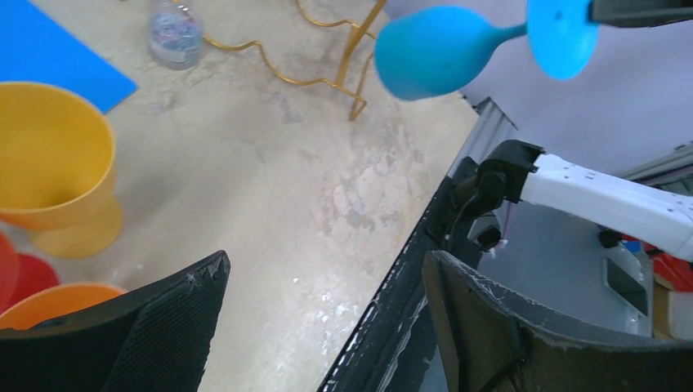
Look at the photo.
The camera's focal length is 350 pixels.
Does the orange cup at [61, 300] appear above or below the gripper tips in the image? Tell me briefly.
The orange cup at [61, 300] appears below the gripper tips in the image.

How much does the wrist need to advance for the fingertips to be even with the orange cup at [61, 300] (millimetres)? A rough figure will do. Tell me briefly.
7 millimetres.

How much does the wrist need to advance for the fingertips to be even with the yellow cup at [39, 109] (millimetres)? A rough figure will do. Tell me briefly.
114 millimetres.

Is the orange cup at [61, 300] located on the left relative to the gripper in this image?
yes

